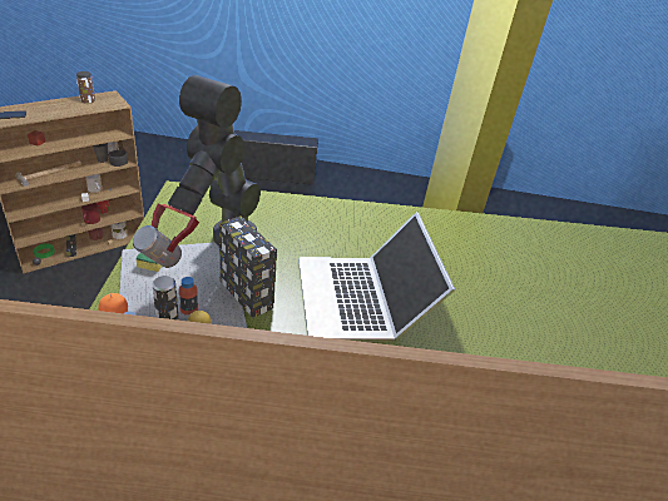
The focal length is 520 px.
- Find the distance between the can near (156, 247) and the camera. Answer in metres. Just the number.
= 1.17
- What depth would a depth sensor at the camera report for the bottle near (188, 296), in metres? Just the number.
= 1.23
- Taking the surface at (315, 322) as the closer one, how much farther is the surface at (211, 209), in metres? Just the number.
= 0.37
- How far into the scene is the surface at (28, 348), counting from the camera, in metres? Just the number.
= 0.66
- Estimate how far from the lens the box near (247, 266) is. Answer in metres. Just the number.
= 1.21
